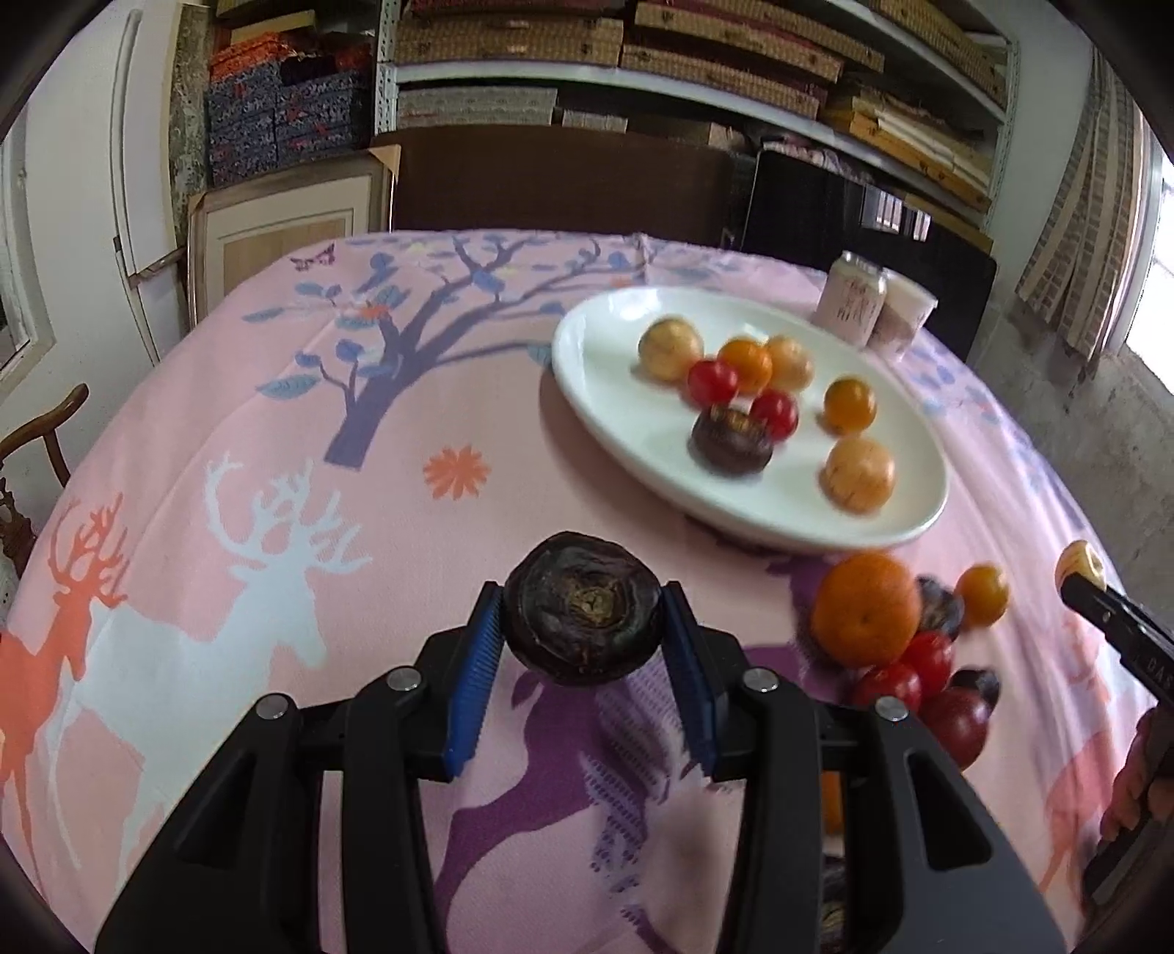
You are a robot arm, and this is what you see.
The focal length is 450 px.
<question>I'm curious how wide the dark purple-brown fruit at pixel (580, 621) is. Answer in inches.</question>
<answer>1.5 in</answer>
